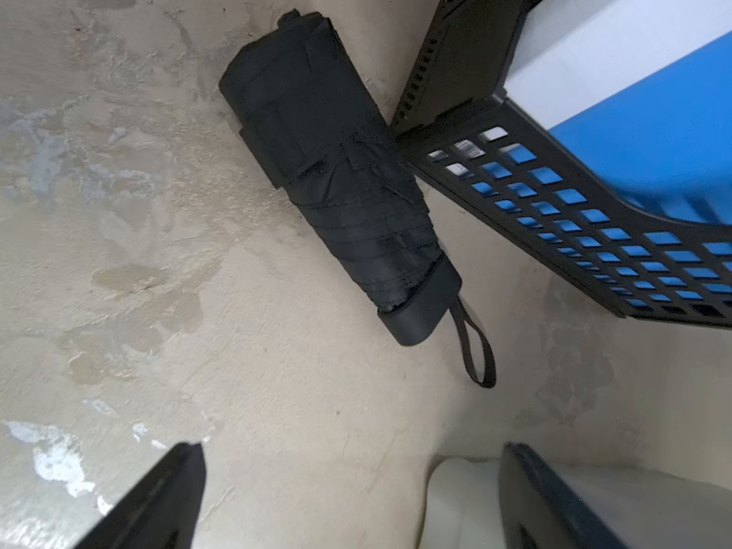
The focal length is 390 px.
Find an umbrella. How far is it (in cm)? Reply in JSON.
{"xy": [317, 136], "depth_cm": 17.7}
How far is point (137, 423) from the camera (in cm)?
17.5
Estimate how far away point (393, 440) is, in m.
0.231
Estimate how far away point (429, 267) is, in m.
0.211
